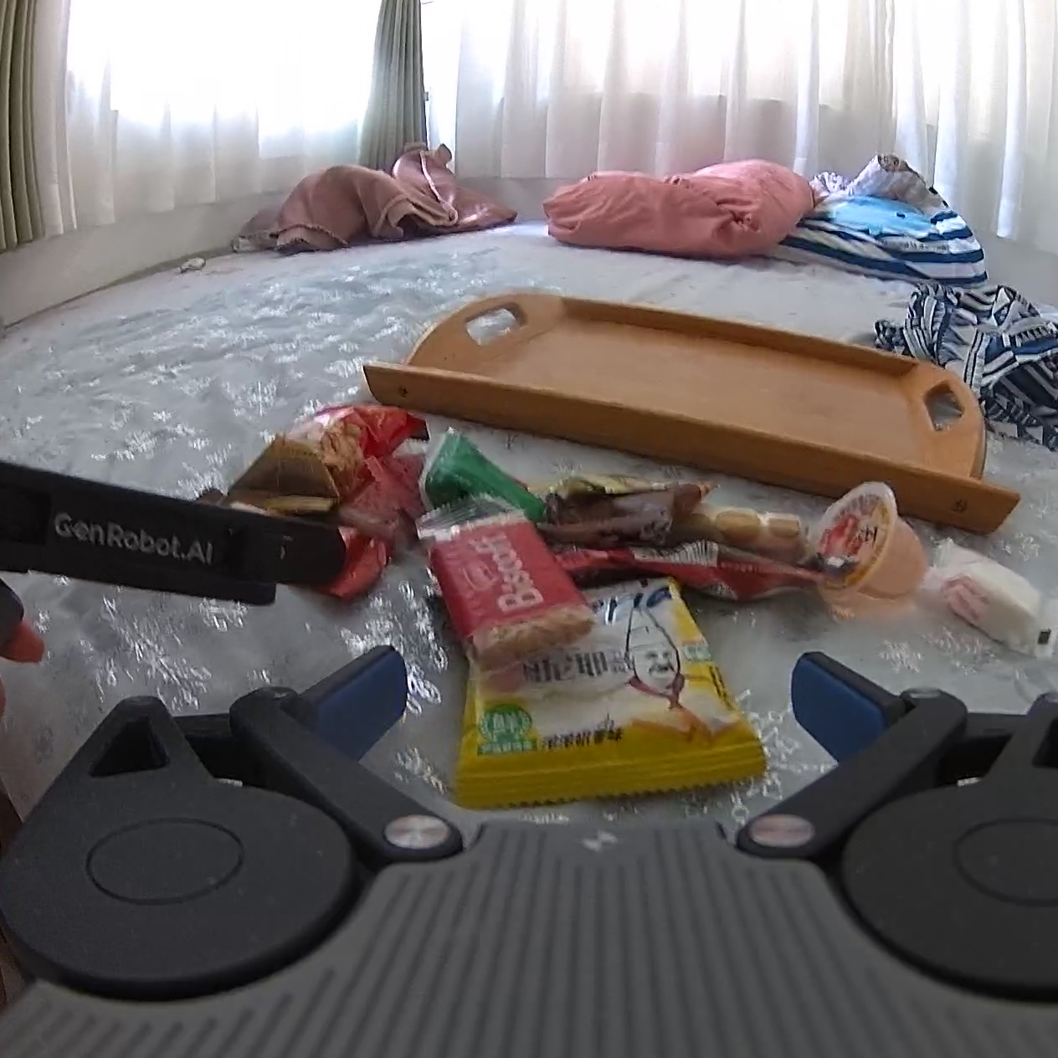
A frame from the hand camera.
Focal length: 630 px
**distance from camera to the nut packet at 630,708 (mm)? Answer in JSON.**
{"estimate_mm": 154}

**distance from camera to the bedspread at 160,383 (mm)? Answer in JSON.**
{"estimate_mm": 405}

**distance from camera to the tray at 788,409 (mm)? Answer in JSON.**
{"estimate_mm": 383}

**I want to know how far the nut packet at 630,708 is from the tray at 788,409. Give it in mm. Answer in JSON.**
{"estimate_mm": 278}

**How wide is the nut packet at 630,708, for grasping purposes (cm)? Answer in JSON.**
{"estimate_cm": 6.9}

